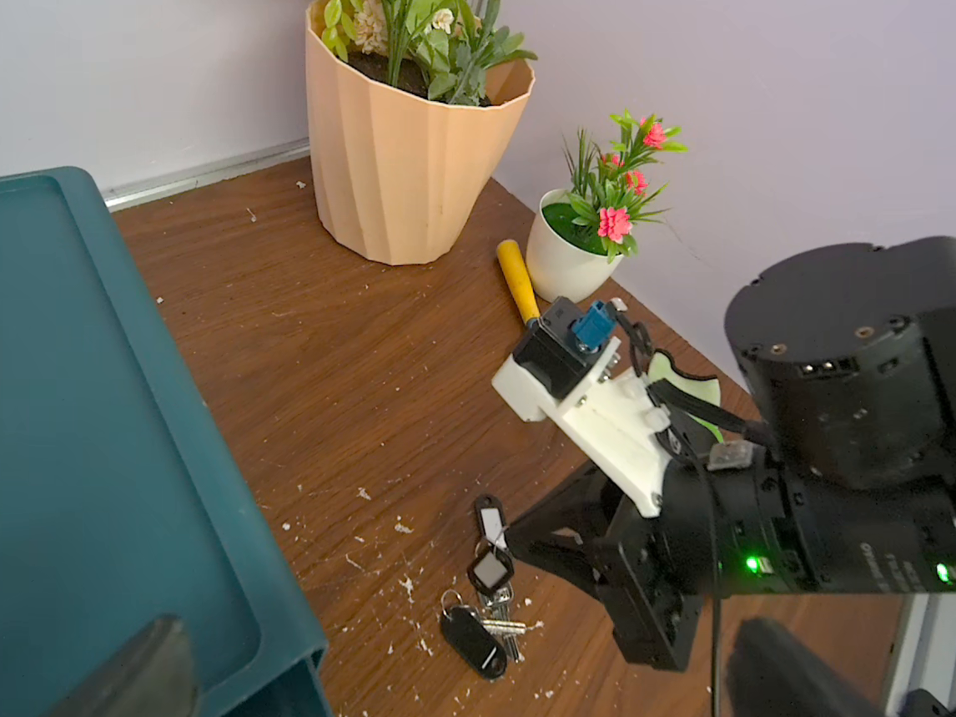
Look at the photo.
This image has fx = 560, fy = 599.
Which side of the fingers is the black tag at pixel (465,632) on, and how far over?
=> right: 0.5 cm
The black tag at pixel (465,632): how far in front of the fingers, along the direction the hand points?
A. 32.5 cm
B. 17.5 cm
=> B
